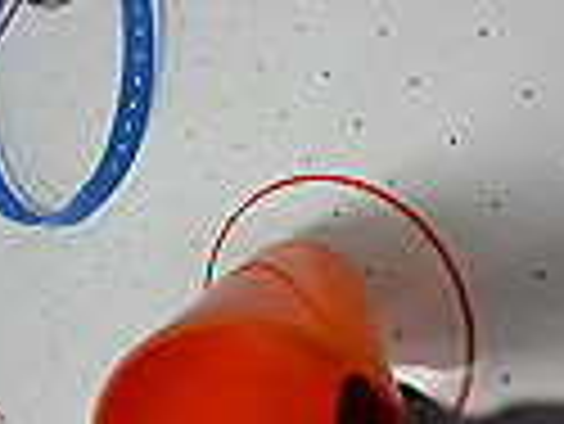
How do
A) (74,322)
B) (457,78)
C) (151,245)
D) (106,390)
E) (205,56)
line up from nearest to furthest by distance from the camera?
(106,390) → (457,78) → (205,56) → (151,245) → (74,322)

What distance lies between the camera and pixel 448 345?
138mm

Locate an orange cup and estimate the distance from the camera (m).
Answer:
[259, 349], 0.156 m

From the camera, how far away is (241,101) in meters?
0.19

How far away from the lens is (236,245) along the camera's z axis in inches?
7.61

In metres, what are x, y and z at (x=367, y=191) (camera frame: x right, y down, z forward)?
(0.033, -0.008, 0.153)

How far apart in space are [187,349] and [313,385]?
1.94 inches

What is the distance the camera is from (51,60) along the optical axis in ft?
0.93

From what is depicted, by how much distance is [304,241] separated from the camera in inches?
6.68

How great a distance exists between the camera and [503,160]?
4.98 inches

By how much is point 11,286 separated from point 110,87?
0.595ft

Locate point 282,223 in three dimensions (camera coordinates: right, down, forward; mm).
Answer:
(0, 5, 178)

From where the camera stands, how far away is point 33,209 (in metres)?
0.29

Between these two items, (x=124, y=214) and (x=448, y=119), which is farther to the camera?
(x=124, y=214)

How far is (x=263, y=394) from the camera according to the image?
5.88 inches

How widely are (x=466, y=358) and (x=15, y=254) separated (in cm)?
31.7

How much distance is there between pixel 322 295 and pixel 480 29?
10.1 cm

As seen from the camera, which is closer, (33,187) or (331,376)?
(331,376)
